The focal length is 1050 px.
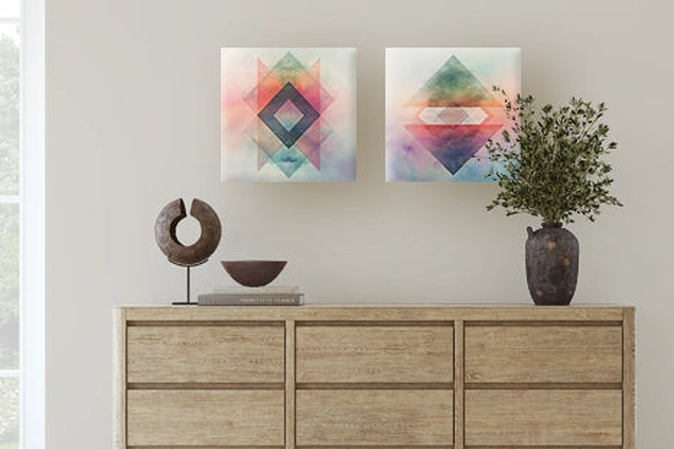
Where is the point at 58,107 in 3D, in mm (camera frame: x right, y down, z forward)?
(-1030, -432, 3927)

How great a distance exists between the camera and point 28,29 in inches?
161

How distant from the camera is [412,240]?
3.88 m

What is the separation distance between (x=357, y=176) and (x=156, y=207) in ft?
2.47

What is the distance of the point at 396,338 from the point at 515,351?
0.40 meters

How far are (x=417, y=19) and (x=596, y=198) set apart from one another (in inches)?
37.4

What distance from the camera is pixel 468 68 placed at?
12.4ft

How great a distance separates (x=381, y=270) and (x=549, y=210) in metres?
0.67

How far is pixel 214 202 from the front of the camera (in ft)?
12.8

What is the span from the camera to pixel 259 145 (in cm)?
381

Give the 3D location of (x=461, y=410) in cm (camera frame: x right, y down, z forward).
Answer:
(41, 61, 343)

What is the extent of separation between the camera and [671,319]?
384cm

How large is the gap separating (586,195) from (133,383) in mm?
1660

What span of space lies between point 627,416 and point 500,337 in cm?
49

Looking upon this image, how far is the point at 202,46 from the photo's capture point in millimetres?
3939

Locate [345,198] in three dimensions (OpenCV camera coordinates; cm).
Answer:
(3, -10, 391)

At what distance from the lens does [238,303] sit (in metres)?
3.54

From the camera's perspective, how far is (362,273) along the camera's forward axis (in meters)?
3.88
